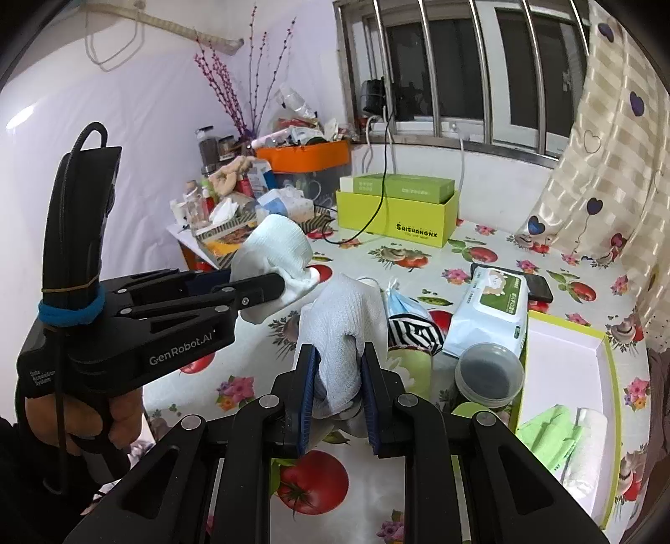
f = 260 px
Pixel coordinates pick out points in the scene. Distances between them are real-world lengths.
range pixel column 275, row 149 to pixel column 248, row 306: 68 cm
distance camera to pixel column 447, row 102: 54 cm
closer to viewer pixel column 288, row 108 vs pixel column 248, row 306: pixel column 248, row 306
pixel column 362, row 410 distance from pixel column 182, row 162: 120 cm
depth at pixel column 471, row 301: 27 cm
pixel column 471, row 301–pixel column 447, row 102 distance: 62 cm
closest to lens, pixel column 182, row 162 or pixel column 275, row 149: pixel column 275, row 149
